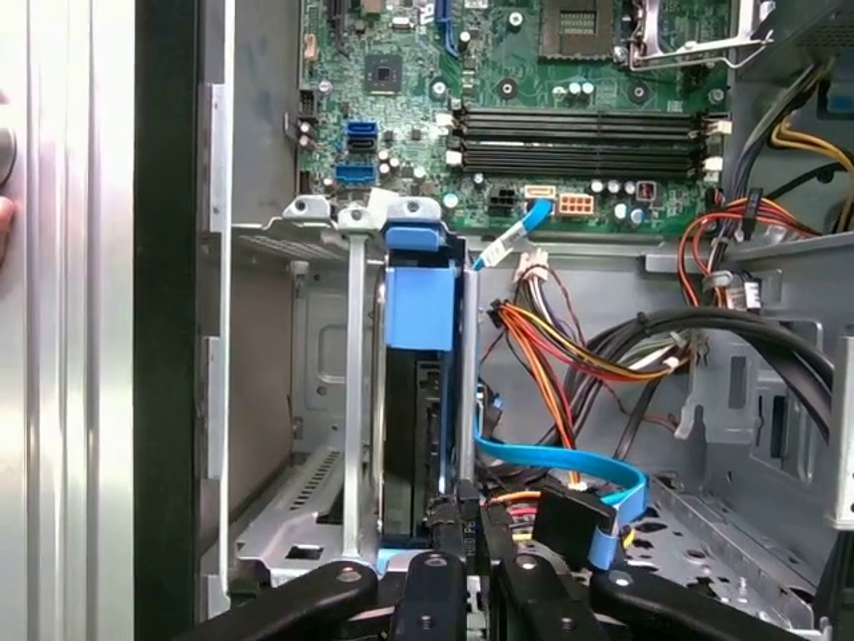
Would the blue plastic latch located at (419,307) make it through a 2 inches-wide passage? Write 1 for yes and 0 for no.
1
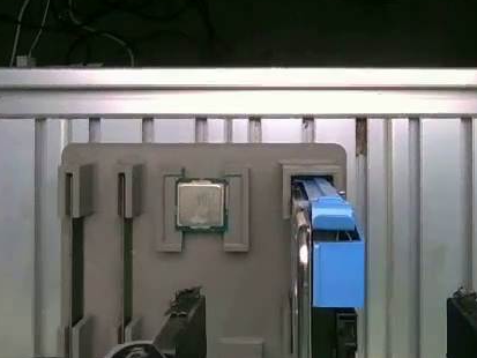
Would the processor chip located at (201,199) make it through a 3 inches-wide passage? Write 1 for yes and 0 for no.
1
